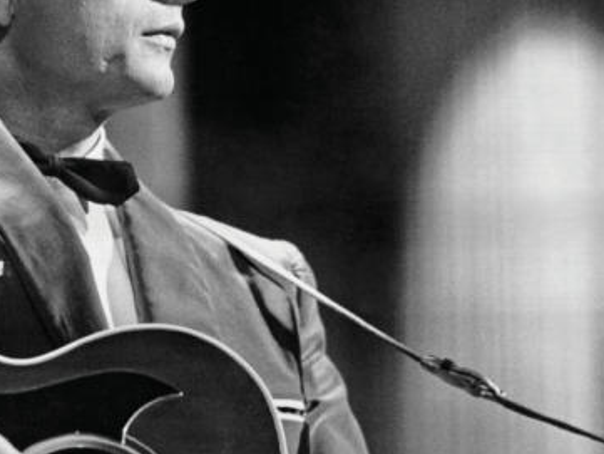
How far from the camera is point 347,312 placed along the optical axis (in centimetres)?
250

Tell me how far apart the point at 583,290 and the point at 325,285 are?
1.50 ft

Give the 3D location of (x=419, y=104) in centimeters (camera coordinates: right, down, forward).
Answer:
(20, -21, 255)

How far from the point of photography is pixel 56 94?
7.88 ft

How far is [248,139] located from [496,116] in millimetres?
440

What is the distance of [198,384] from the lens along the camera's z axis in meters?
2.34

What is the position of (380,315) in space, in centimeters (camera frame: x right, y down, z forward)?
(13, 15, 251)

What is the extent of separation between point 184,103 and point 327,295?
0.40 m

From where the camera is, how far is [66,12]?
2391mm

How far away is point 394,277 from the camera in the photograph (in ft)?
8.26

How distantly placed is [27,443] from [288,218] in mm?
584

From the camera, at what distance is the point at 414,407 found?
2.48 metres

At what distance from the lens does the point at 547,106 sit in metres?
2.59

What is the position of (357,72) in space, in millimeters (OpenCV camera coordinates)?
(94, -263, 2528)

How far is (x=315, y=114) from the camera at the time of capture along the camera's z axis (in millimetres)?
2510

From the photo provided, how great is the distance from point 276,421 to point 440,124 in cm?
59

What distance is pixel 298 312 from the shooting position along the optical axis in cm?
248

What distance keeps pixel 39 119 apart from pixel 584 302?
3.24 ft
